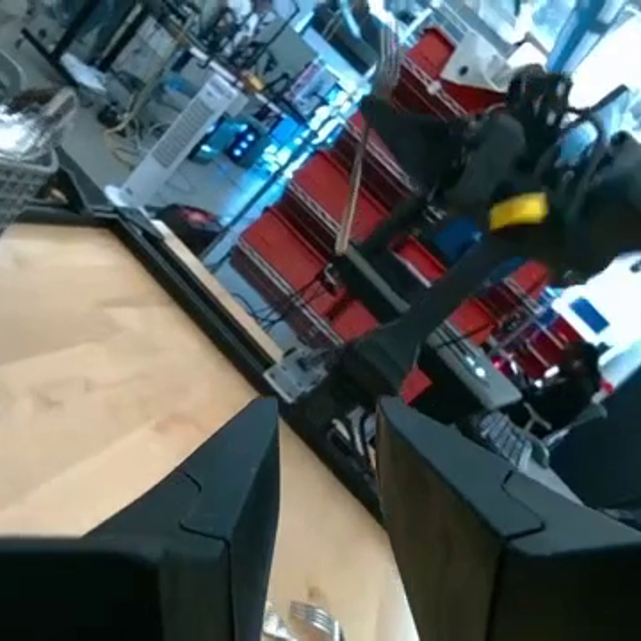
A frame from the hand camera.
[request] If the camera pans steadily, which direction, left or right, keeps the silverware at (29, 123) in view the longest?
A. right B. left
[reply] B.
[request] If the silverware swapped spots with whatever lies at the centre of the frame, would the silverware head left or right?
A. right B. left
[reply] A.
